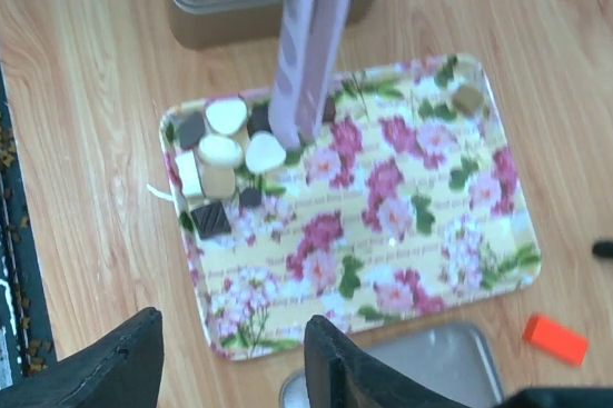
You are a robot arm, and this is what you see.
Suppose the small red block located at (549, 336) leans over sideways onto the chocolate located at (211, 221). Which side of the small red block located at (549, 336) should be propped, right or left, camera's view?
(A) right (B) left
B

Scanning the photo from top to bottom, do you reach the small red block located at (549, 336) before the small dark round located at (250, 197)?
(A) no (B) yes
A

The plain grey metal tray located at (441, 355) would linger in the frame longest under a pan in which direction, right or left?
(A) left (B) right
B

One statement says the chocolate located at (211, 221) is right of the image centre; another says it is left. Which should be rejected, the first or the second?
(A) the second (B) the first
B

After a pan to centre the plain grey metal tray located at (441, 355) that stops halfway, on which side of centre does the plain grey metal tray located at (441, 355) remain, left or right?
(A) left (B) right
B

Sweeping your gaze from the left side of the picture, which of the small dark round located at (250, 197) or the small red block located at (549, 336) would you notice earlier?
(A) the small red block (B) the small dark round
B

